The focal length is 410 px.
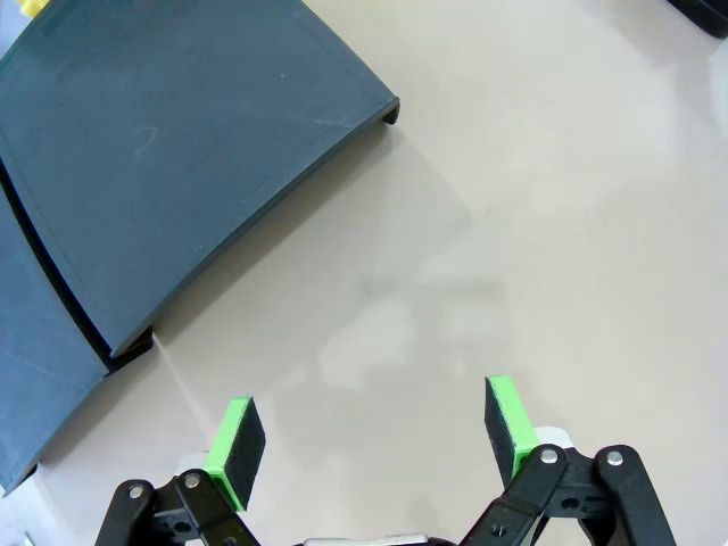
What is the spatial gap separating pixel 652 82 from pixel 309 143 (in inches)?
9.99

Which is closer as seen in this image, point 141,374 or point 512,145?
point 512,145

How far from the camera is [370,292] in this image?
24.9 centimetres

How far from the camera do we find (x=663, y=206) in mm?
221

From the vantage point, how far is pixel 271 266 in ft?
0.859

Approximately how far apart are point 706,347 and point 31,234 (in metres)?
0.453

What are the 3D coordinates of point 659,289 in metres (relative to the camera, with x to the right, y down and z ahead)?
(0.187, 0.006, 0.217)

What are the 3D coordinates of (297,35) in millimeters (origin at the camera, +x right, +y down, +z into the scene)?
(-36, -130, 192)

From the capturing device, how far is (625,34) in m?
0.234

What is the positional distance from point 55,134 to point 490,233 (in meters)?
0.283

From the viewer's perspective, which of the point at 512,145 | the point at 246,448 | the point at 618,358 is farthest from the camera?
the point at 512,145

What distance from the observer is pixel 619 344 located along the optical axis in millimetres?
219

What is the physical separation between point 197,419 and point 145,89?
0.217 m

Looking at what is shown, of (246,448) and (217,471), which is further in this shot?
(246,448)

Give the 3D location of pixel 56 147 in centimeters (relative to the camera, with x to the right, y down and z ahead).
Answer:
(-19.4, -8.3, 19.8)

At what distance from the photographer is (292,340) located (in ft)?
0.835

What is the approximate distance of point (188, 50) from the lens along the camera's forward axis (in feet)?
0.635

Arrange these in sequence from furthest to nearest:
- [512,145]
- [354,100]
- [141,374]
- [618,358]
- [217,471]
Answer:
[141,374], [512,145], [618,358], [354,100], [217,471]

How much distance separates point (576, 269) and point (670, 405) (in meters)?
0.115

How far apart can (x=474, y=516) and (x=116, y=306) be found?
0.251m

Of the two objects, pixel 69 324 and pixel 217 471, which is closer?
pixel 217 471

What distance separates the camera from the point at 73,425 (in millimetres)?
281

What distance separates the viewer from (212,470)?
9.7 centimetres
